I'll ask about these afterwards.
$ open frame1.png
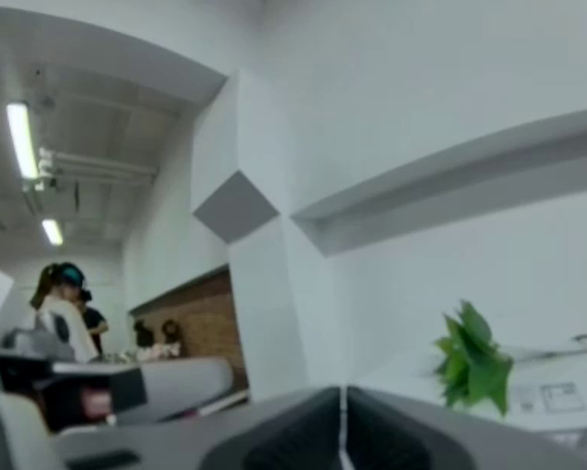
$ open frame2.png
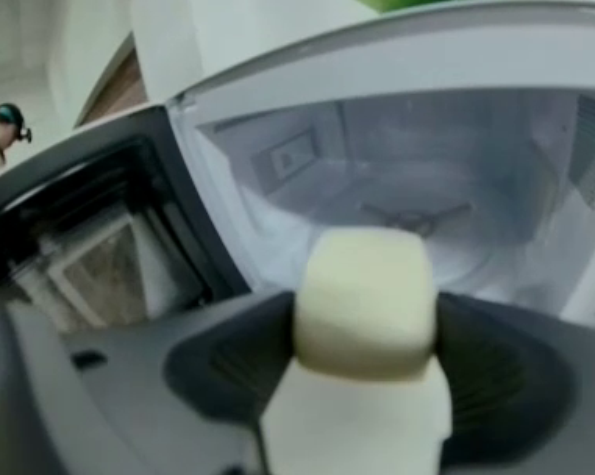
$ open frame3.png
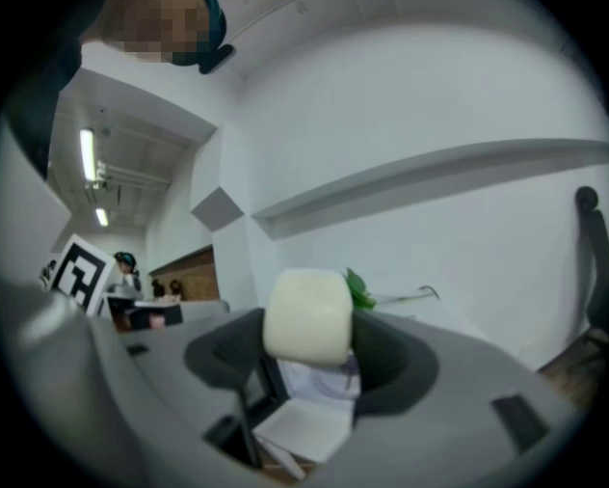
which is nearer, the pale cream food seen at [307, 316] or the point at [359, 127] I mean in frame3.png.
Looking at the pale cream food seen at [307, 316] and the point at [359, 127], what sits nearer the lens is the pale cream food seen at [307, 316].
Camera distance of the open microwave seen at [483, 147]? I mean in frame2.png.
From where the picture was taken, the open microwave seen at [483, 147] is about 26.7cm away.
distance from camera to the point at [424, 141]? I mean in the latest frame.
The camera sees the point at [424, 141] at a depth of 37.9cm.
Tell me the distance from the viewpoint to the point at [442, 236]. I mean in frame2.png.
The estimated depth of the point at [442, 236] from the camera is 24.0cm.
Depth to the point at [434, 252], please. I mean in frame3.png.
The estimated depth of the point at [434, 252] from the camera is 49.7cm.
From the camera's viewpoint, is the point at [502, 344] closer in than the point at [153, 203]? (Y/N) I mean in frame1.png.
Y
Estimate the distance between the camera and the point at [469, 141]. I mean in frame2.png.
The estimated depth of the point at [469, 141] from the camera is 27.8cm.
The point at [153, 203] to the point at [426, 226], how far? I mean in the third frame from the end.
The segment joining the point at [153, 203] and the point at [426, 226] has a length of 281.6cm.
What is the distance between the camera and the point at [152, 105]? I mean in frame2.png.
The depth of the point at [152, 105] is 17.2cm.
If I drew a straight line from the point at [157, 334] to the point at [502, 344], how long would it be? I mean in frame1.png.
Measured in 3D, the distance from the point at [157, 334] to the point at [502, 344] is 371.5cm.
